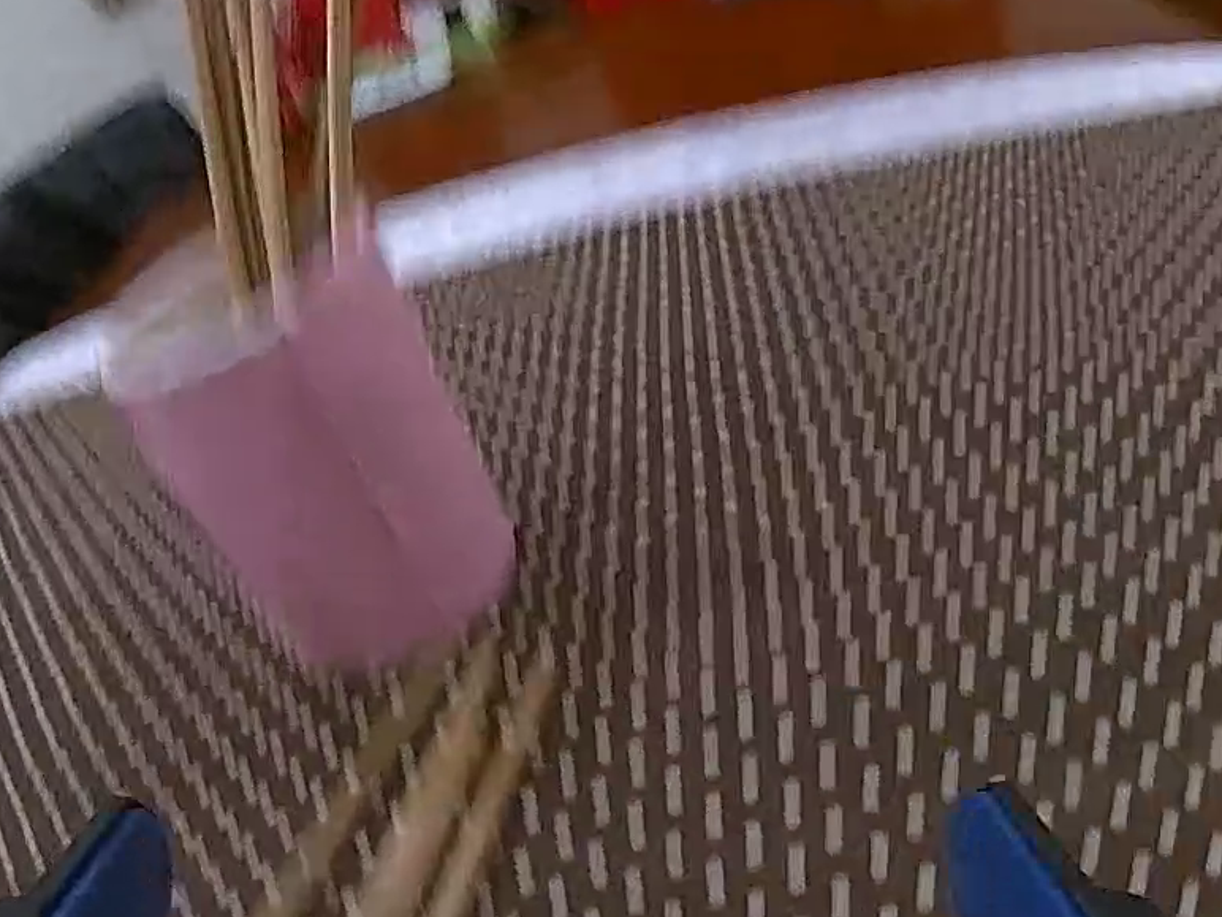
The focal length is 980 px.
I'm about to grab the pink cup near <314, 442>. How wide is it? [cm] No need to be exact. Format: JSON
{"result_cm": 8}
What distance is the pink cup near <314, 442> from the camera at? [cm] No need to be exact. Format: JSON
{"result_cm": 23}
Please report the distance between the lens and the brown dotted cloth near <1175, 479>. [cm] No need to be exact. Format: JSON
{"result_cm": 22}
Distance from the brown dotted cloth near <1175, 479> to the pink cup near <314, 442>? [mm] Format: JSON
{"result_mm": 220}
